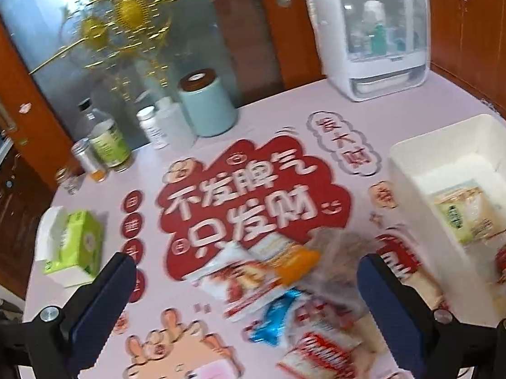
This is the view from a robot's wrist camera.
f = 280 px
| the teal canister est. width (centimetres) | 10 |
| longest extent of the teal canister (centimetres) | 16 |
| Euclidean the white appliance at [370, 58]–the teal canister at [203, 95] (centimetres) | 37 |
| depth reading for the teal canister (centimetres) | 57 |
